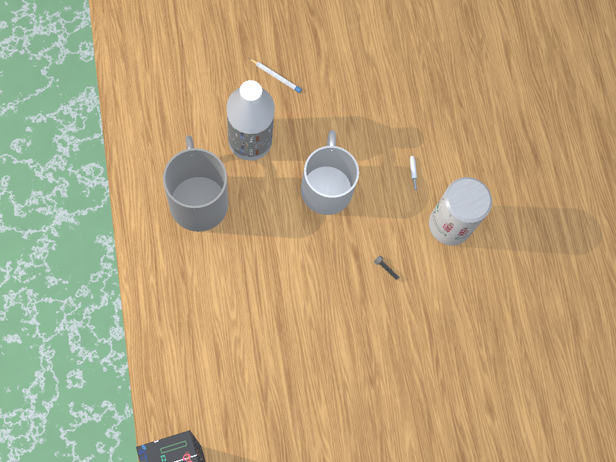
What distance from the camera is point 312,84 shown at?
4.671 feet

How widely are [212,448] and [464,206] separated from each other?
1.568ft

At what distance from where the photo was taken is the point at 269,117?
4.158 ft

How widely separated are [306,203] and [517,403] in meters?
0.418

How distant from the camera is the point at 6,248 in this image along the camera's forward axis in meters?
2.207

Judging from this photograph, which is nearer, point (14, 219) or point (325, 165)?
point (325, 165)

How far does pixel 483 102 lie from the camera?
143.4 cm

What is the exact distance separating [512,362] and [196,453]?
1.727ft

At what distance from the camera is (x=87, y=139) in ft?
7.548

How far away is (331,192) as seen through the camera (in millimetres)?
1370

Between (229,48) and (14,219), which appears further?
(14,219)

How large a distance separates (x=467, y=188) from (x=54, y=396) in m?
1.254

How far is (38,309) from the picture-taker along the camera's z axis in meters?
2.170

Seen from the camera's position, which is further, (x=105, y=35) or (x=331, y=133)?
(x=105, y=35)

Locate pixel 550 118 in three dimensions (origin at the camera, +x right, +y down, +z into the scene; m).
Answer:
(0.380, -0.177, 1.434)

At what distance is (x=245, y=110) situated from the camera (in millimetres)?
1245

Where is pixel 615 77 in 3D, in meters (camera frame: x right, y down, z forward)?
(0.491, -0.245, 1.462)
